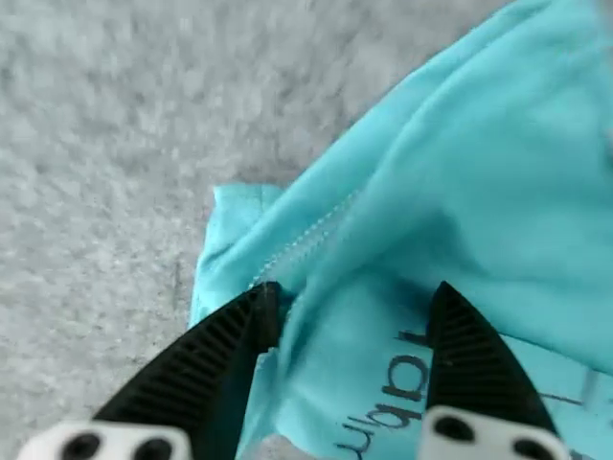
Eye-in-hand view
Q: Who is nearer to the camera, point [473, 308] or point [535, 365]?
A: point [473, 308]
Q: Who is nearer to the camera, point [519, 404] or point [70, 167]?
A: point [519, 404]
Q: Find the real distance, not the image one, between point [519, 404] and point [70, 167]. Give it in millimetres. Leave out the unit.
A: 121
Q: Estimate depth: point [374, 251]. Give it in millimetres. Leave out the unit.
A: 123
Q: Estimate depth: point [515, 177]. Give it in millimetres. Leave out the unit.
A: 113
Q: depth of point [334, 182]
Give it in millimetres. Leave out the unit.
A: 115
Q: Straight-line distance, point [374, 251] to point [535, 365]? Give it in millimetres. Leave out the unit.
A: 62
